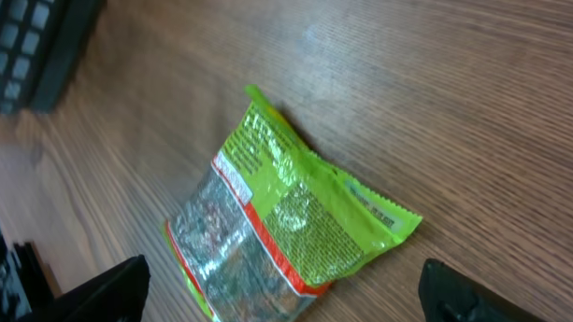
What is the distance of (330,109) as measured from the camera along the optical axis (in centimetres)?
21.4

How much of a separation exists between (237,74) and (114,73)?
0.651 ft

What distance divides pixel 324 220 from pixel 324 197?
0.046 feet

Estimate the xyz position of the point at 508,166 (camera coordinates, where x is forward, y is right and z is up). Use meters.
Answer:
(0.158, 0.116, -0.003)

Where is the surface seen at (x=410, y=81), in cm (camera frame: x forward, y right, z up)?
(18.8, 7.7, 4.9)

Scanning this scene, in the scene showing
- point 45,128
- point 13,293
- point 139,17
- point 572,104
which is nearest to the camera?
point 572,104

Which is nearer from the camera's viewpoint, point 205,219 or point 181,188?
point 205,219

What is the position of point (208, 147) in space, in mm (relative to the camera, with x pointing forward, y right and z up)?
(269, -69, 12)

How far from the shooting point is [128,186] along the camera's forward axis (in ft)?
1.058

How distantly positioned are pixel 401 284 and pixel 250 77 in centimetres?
18.9

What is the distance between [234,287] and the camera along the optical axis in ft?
0.685

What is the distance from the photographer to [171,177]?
28.8 cm

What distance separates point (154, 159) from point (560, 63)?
0.315 m

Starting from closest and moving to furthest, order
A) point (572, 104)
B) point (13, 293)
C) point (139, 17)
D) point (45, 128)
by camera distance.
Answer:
point (572, 104)
point (139, 17)
point (13, 293)
point (45, 128)

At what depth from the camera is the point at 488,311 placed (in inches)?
2.53

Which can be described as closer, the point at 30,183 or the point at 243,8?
the point at 243,8

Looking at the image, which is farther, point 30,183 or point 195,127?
point 30,183

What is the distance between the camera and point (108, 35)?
383 millimetres

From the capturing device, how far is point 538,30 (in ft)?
0.520

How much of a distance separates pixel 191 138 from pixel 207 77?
5.8cm

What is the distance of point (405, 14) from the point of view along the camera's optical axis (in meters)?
0.195

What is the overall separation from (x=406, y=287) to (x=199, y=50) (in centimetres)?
26.3

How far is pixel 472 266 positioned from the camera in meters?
0.160
